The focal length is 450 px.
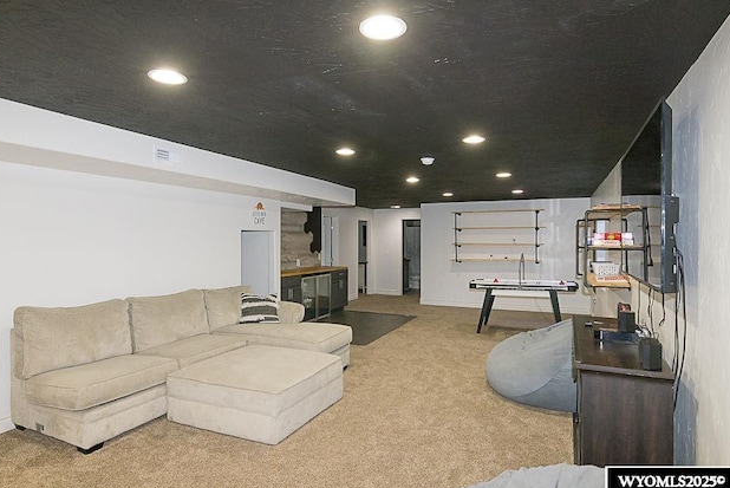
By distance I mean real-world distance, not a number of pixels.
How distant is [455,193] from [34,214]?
235 inches

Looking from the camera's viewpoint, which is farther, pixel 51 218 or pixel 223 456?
pixel 51 218

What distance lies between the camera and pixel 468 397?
12.9 ft

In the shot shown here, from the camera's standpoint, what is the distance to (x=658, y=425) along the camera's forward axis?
84.3 inches

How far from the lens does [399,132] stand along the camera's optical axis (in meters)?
3.31

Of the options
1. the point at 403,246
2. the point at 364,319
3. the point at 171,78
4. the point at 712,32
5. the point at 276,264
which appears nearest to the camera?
the point at 712,32

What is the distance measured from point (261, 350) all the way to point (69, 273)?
166cm

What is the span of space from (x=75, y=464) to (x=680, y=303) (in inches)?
140

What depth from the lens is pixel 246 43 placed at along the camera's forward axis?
1.80 metres

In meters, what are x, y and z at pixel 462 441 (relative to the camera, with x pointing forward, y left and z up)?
(3.09, -0.66, -1.34)

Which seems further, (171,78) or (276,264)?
(276,264)

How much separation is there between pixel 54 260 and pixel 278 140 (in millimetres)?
1979

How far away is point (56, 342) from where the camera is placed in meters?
3.15

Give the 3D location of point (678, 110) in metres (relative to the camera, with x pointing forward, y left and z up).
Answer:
(2.39, -1.65, 0.70)

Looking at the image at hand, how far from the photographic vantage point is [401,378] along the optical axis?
4.45m

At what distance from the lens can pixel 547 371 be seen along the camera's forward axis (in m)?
3.60

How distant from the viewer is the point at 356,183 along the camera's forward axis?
6177 millimetres

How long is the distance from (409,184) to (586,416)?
174 inches

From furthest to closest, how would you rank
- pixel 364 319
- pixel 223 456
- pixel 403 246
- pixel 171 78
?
pixel 403 246, pixel 364 319, pixel 223 456, pixel 171 78

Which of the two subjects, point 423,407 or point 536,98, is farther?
point 423,407

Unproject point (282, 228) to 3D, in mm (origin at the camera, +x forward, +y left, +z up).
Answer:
(7672, 1401, 262)

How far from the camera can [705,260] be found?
1.96 meters

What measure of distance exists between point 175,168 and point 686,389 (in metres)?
3.71
